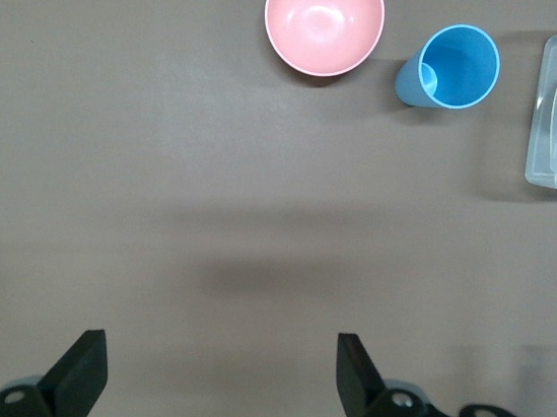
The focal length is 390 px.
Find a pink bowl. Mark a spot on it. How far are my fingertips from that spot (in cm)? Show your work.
Where the fingertips would meet: pixel (225, 341), depth ≈ 16.4 cm
Pink bowl: pixel (324, 11), depth ≈ 47.1 cm
Ahead = object depth - fingertip depth = 47.1 - 16.4 = 30.7 cm
Right of the fingertips ≈ 9.9 cm
Down from the fingertips ≈ -28.5 cm
Total distance = sqrt(ahead^2 + right^2 + down^2) = sqrt(30.7^2 + 9.9^2 + (-28.5)^2) = 43.0 cm
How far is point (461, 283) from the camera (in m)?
0.531
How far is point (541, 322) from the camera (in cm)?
53.8
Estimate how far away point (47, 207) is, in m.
0.520
